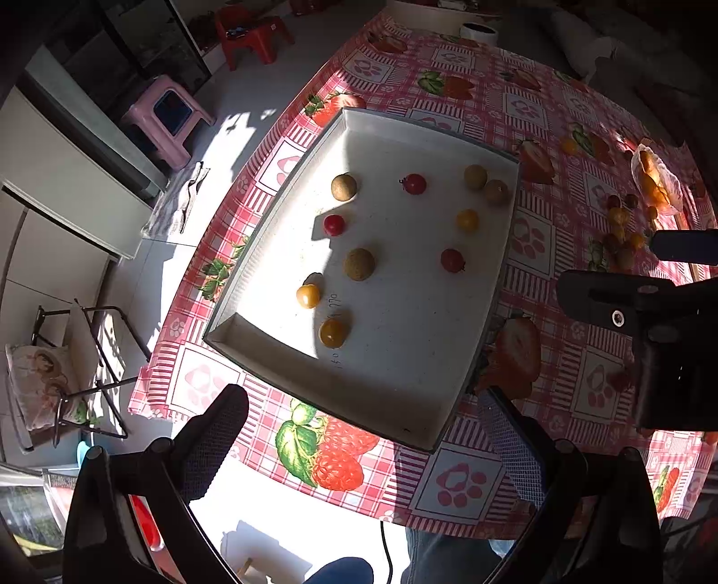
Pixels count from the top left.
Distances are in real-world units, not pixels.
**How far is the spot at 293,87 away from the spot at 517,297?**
Approximately 156.1 cm.

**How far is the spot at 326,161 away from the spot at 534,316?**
Approximately 27.2 cm.

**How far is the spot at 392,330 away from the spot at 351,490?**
Approximately 14.7 cm.

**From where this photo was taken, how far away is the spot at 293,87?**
Approximately 112.2 cm.

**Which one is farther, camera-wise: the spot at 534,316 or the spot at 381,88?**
The spot at 381,88.

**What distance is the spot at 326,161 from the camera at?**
Approximately 27.9 cm.

